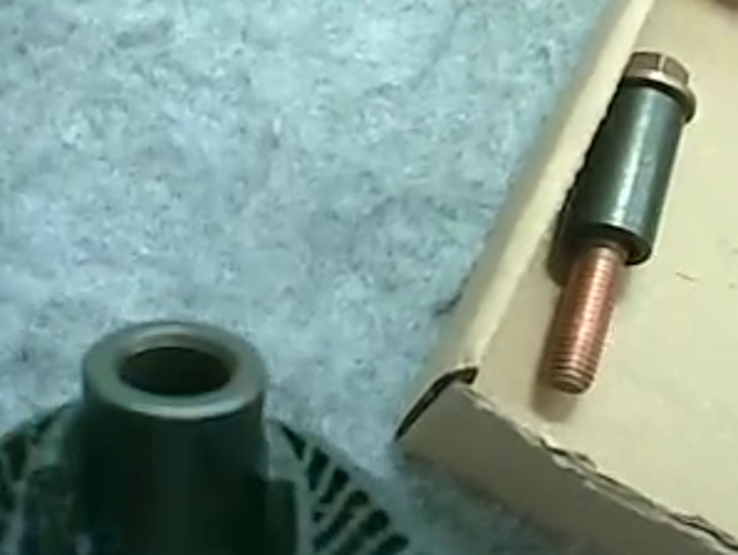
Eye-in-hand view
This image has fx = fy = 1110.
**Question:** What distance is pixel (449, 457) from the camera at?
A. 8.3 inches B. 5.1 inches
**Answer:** A.

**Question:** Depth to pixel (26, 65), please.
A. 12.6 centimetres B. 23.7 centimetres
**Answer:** B.

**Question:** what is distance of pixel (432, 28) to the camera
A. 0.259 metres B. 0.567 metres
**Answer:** A.

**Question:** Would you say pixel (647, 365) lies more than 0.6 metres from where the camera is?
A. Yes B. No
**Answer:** B.

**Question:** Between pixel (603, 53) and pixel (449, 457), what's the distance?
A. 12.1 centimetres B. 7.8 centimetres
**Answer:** B.

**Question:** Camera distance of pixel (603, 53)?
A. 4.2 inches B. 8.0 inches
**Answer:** B.

